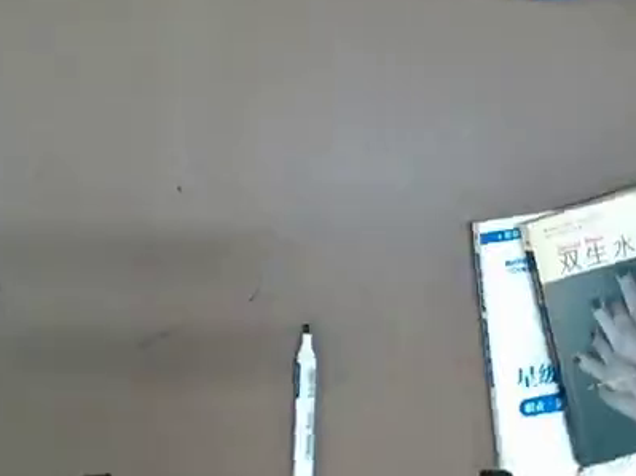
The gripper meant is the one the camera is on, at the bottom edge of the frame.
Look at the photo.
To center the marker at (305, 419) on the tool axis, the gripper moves 0.02 m to the left and 0.11 m down.
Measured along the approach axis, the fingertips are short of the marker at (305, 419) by 0.32 m.
